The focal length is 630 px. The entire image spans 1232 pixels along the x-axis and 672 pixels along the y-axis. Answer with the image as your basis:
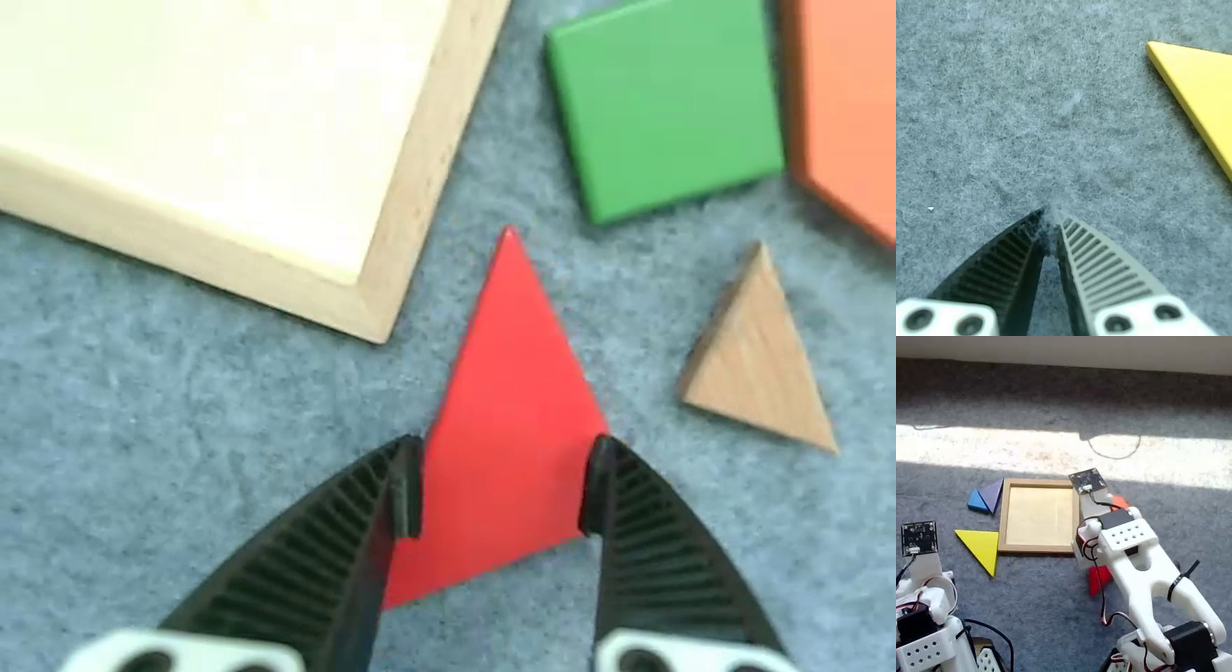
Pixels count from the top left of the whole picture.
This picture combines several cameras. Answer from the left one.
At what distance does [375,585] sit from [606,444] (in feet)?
0.165

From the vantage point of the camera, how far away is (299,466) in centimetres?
14.9

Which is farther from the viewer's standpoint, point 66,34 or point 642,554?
point 66,34

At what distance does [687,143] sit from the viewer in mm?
115

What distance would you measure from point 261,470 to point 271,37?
0.308 ft

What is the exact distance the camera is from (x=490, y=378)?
0.437 feet

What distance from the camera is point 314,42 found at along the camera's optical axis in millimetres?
117

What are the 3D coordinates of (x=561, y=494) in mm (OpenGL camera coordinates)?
(22, -35, -139)

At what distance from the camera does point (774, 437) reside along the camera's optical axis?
5.64 inches

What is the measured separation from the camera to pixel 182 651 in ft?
0.229

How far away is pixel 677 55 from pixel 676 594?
0.287 feet

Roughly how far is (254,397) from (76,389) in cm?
4.1

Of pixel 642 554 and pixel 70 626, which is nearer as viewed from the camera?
pixel 642 554

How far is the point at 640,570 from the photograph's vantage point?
8.9cm

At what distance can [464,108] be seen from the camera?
0.114 m

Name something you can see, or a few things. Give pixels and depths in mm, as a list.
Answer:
- wooden triangle (756, 357): 127 mm
- red triangle (504, 379): 133 mm
- empty square wooden tray (408, 211): 121 mm
- green square (665, 98): 112 mm

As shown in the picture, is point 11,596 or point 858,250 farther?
point 11,596

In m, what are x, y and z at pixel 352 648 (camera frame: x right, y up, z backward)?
(-0.015, -0.042, -0.085)
